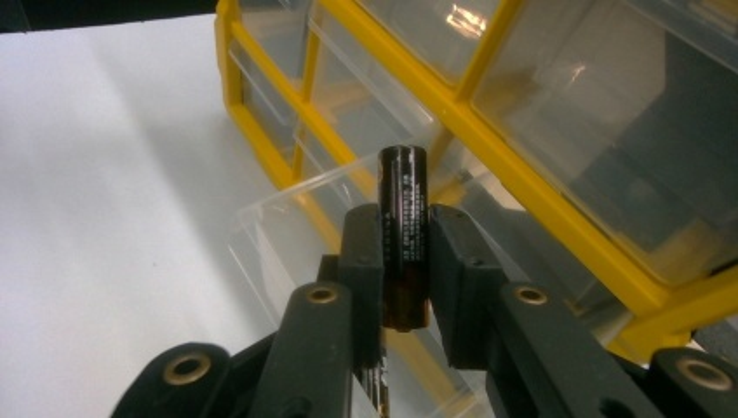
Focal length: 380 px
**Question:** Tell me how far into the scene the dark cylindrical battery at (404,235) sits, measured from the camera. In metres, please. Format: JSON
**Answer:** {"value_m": 0.088}

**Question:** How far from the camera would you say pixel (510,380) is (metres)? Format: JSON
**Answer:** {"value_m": 0.063}

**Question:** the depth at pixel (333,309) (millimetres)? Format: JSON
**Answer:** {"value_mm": 65}

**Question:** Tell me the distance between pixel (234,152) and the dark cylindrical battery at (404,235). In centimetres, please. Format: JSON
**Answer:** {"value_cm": 35.8}

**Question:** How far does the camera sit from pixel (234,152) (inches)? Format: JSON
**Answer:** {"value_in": 16.0}

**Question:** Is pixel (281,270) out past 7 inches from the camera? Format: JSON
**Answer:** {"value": false}

